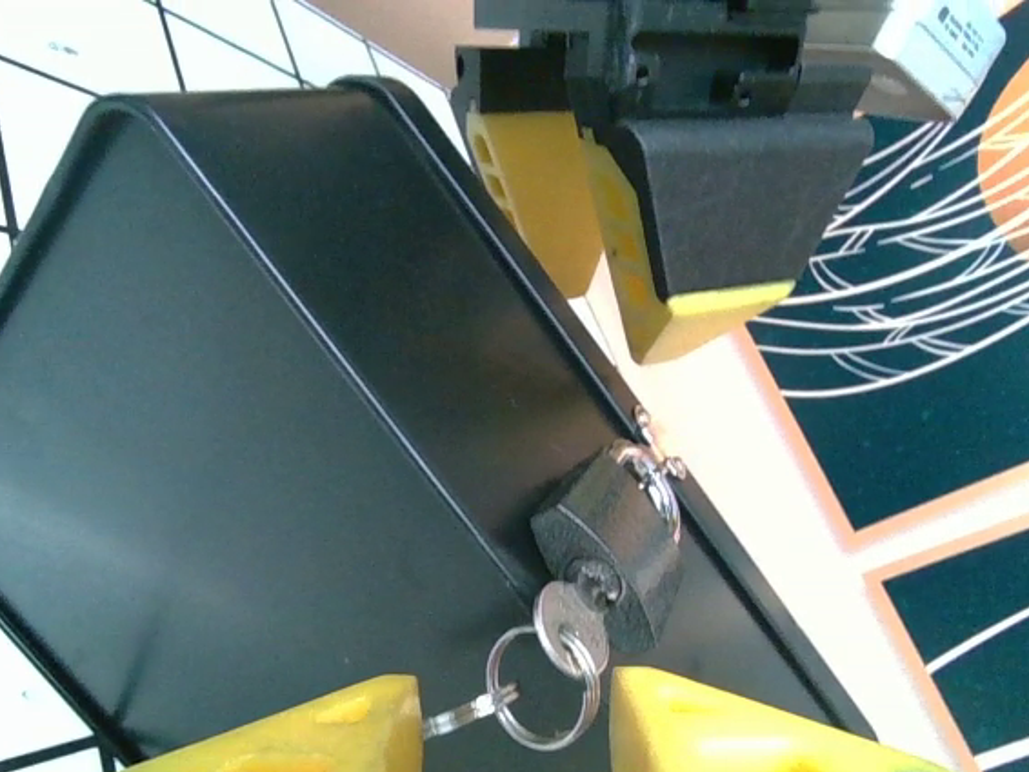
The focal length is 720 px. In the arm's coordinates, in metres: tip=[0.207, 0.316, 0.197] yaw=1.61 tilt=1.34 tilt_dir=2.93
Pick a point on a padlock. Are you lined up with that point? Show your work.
Padlock: pixel (615, 545)
Going straight down, the gripper lands at: (445, 736)
Error right in the image ≈ 0.022 m
Error up in the image ≈ 0.034 m
Image right, in the arm's axes = (cos(yaw), sin(yaw)) = (cos(1.61), sin(1.61)) = (-0.039, 0.999)
Image up, in the arm's axes = (-sin(yaw), cos(yaw)) = (-0.999, -0.039)
Move = error right * image right + error up * image up = 0.022 * (-0.039, 0.999) + 0.034 * (-0.999, -0.039) = (-0.035, 0.021) m
Target = tip + move = (0.207, 0.316) + (-0.035, 0.021) = (0.172, 0.337) m
Distance to move = sqrt((-0.035)^2 + 0.021^2) = 0.041 m
Lined up (within 0.02 m)? 0.041 >= 0.02, so no
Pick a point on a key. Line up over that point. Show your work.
Key: pixel (566, 622)
Going straight down, the gripper lands at: (445, 736)
Error right in the image ≈ 0.017 m
Error up in the image ≈ 0.020 m
Image right, in the arm's axes = (cos(yaw), sin(yaw)) = (cos(1.61), sin(1.61)) = (-0.039, 0.999)
Image up, in the arm's axes = (-sin(yaw), cos(yaw)) = (-0.999, -0.039)
Move = error right * image right + error up * image up = 0.017 * (-0.039, 0.999) + 0.020 * (-0.999, -0.039) = (-0.021, 0.016) m
Target = tip + move = (0.207, 0.316) + (-0.021, 0.016) = (0.186, 0.332) m
Distance to move = sqrt((-0.021)^2 + 0.016^2) = 0.026 m
Lined up already (within 0.02 m)? 0.026 >= 0.02, so no
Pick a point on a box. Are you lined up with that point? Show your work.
Box: pixel (242, 418)
Going straight down, the gripper lands at: (445, 736)
Error right in the image ≈ -0.032 m
Error up in the image ≈ 0.058 m
Image right, in the arm's axes = (cos(yaw), sin(yaw)) = (cos(1.61), sin(1.61)) = (-0.039, 0.999)
Image up, in the arm's axes = (-sin(yaw), cos(yaw)) = (-0.999, -0.039)
Move = error right * image right + error up * image up = -0.032 * (-0.039, 0.999) + 0.058 * (-0.999, -0.039) = (-0.057, -0.034) m
Target = tip + move = (0.207, 0.316) + (-0.057, -0.034) = (0.150, 0.282) m
Distance to move = sqrt((-0.057)^2 + (-0.034)^2) = 0.066 m
Lined up (within 0.02 m)? 0.066 >= 0.02, so no
